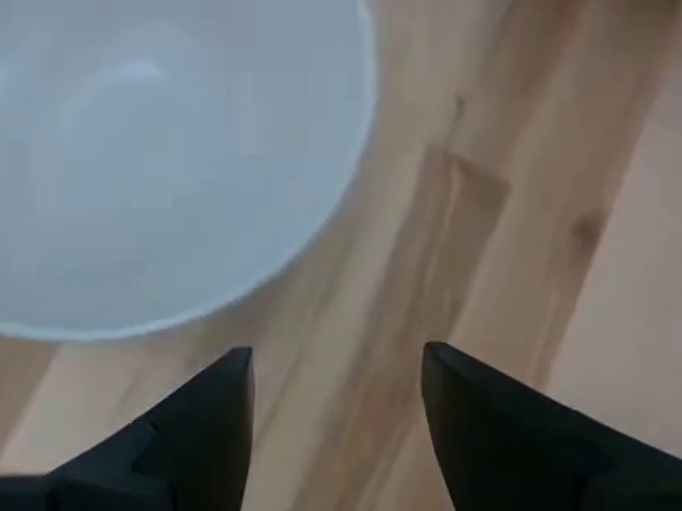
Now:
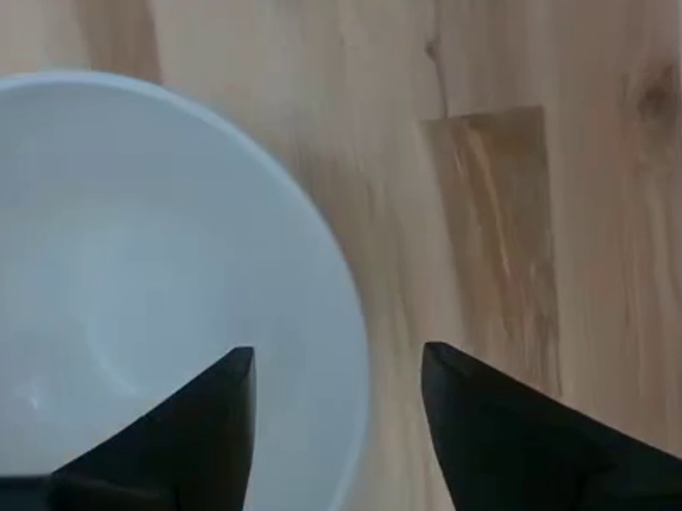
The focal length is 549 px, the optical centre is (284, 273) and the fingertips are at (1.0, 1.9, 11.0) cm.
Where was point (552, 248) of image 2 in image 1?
[467, 293]
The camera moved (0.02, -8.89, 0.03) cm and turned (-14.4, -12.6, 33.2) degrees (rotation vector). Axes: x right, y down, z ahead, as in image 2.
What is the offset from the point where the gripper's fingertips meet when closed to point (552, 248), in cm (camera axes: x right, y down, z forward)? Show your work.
Same point in image 1: (467, 293)
Lens distortion: small
With the camera's turn undone = (467, 293) rotated by (14.4, 12.6, -33.2) degrees = (556, -4)
Shift in y = -4 - 248 = -252 px
Pixels from centre = -4 - 273 = -277 px
Depth = (focal length * move down - pixels from centre * move ahead) / shift = (549 * (-8.89) - (-277) * 0.03) / (-252) = (-4880.61 - (-8.31)) / (-252) = -4872.3 / (-252) = 19.3 cm
Right of the camera = (x - centre x) * depth / focal length = (552 - 284) * 19.3 / 549 = 9.4 cm
Down from the camera = (y - centre y) * depth / focal length = (248 - 273) * 19.3 / 549 = -0.9 cm
From the fingertips = (right, down, depth) - fingertips = (9.4, -0.9, 19.3) - (1.0, 1.9, 11.0) = (8.4, -2.8, 8.3) cm
Is that point where the fingertips would close? no
